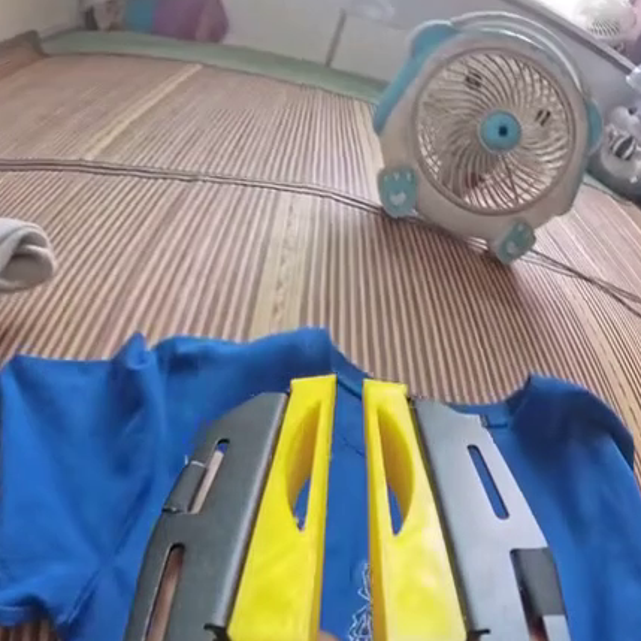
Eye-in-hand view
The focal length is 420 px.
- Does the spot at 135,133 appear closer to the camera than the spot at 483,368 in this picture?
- no
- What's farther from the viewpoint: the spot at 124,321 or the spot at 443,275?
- the spot at 443,275
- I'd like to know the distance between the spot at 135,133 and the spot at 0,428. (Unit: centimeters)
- 60.3 cm
